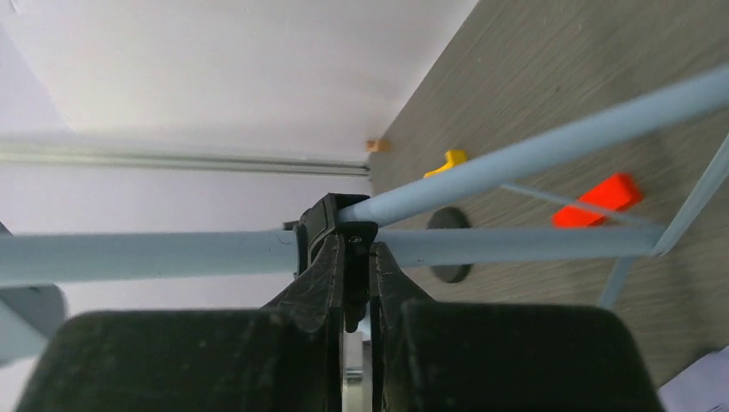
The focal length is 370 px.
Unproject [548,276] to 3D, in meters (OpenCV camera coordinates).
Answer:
(0.184, 0.071, 0.374)

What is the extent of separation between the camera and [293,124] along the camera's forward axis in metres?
0.739

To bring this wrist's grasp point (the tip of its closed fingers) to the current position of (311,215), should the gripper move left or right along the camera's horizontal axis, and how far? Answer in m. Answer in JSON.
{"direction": "left", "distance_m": 0.020}

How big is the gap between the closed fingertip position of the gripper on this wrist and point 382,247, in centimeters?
1.8

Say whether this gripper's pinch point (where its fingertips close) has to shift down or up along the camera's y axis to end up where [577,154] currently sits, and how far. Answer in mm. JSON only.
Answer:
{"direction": "up", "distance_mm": 37}

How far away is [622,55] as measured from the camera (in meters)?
0.303

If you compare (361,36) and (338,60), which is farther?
(338,60)

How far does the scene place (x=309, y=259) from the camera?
0.503 ft

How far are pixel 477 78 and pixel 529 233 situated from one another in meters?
0.334

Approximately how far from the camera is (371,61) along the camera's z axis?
602 millimetres

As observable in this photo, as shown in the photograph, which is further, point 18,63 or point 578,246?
point 18,63

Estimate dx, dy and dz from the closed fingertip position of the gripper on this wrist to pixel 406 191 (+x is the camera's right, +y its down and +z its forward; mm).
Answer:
(19, -23, 2)

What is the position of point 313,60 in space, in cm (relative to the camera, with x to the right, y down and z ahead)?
(-8.5, -23.3, 58.7)

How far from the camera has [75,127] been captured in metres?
0.669

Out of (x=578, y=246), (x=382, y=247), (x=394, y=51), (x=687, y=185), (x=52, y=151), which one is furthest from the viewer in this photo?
(x=52, y=151)

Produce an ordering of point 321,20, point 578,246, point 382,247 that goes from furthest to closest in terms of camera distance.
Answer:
1. point 321,20
2. point 578,246
3. point 382,247

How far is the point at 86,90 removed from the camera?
591 millimetres

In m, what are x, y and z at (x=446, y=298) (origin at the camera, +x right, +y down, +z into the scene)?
(0.119, 0.136, 0.554)

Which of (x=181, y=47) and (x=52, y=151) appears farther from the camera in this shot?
(x=52, y=151)

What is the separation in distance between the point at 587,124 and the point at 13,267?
213 mm

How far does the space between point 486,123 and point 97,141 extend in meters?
0.718

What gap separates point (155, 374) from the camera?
3.1 cm

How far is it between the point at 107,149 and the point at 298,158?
38.8cm

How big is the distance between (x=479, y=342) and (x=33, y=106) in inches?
32.65

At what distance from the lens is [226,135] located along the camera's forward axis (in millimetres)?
750

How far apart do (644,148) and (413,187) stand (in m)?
0.243

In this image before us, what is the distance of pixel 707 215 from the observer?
0.248 meters
